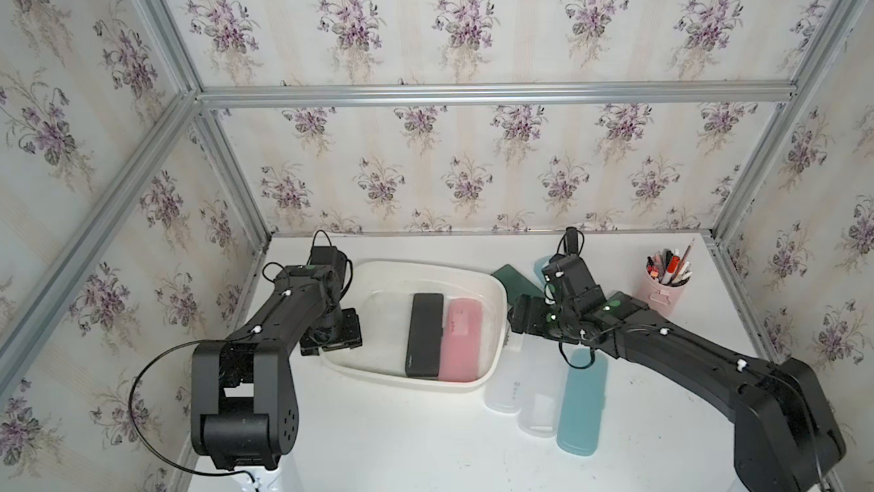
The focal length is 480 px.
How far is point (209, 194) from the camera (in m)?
1.049
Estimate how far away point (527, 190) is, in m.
1.181
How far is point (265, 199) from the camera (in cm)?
117.2
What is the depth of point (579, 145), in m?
1.092
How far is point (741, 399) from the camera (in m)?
0.470
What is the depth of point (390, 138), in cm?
106.0
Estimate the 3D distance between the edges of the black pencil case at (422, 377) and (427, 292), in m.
0.200
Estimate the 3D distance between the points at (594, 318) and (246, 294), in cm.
88.3
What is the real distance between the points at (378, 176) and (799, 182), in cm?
92.2
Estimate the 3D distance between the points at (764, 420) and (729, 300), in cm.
73.9
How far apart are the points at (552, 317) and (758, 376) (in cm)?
32.6
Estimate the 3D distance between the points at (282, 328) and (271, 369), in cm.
7.4
